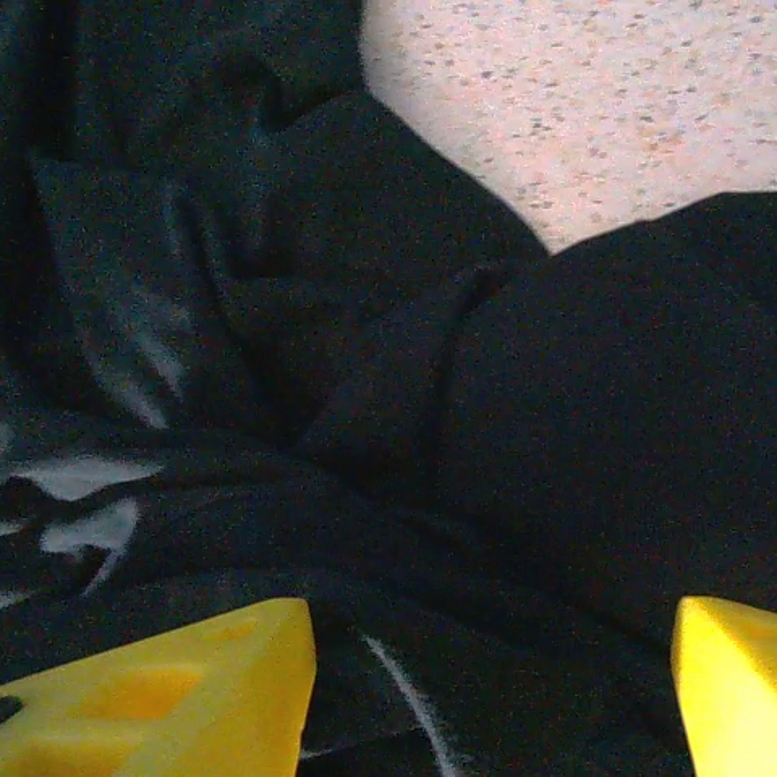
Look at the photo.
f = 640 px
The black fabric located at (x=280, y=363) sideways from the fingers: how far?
Left 6.6 centimeters.
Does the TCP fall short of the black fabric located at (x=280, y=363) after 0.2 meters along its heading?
No.
